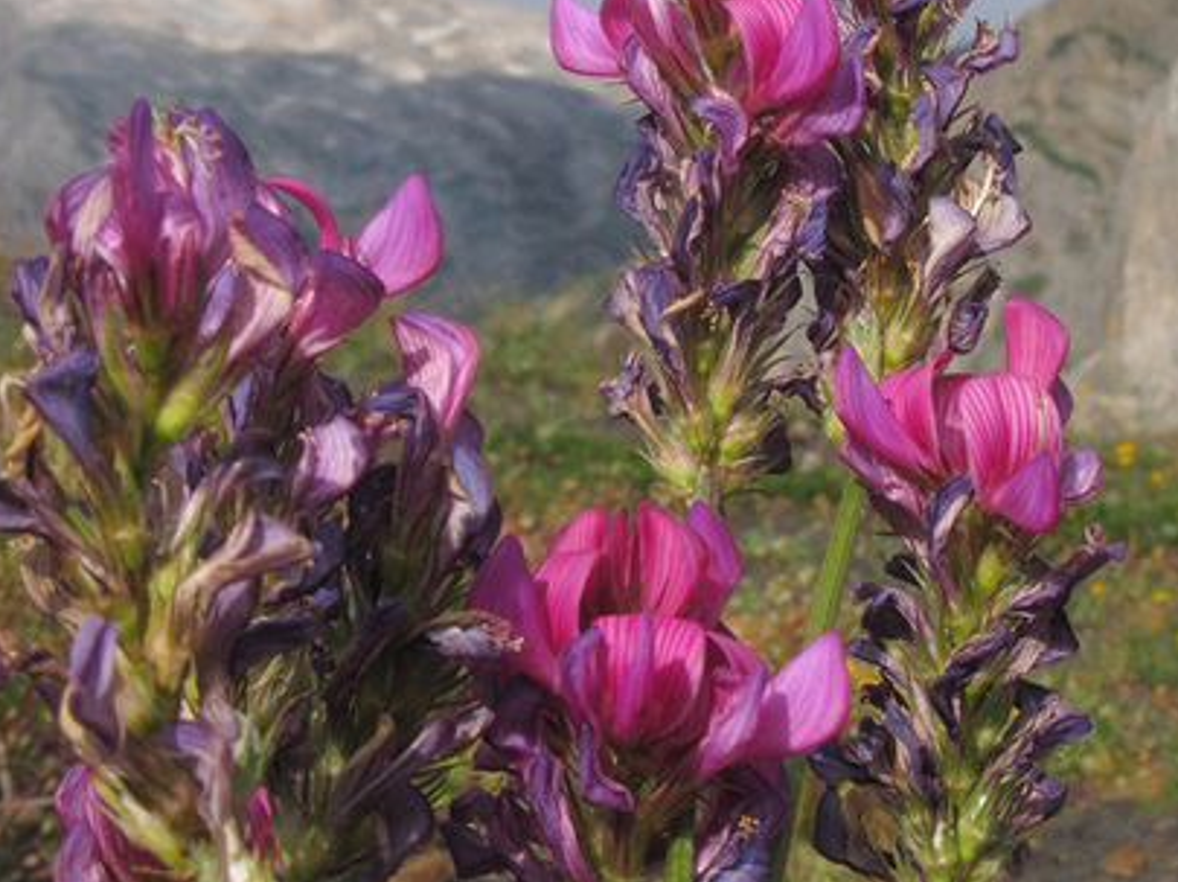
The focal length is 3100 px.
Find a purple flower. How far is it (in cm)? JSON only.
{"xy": [716, 36], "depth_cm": 28.9}
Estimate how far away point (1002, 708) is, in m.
0.282
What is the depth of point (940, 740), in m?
0.280
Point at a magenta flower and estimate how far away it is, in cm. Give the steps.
Position in the image: (658, 647)
Edge pixels: (495, 551), (824, 743)
Apparent size = sqrt((824 - 495)**2 + (743 - 551)**2) = 381 px
True size ~ 2.9 cm
Depth = focal length * true size / apparent size = 3100 * 2.9 / 381 = 23.6 cm
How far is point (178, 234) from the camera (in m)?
0.224
